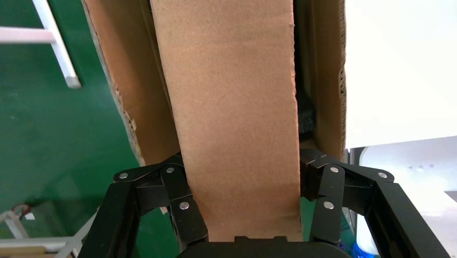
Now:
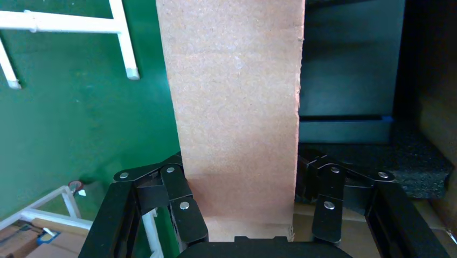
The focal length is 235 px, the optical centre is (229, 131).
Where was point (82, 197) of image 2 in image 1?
[29, 221]
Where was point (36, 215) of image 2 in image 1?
out of view
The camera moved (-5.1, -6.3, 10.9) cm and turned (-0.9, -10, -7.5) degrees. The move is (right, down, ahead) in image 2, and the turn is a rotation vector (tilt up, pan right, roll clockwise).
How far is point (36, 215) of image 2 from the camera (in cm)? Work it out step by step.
In image 1: out of view, so can't triangulate
Estimated depth ≈ 131.7 cm
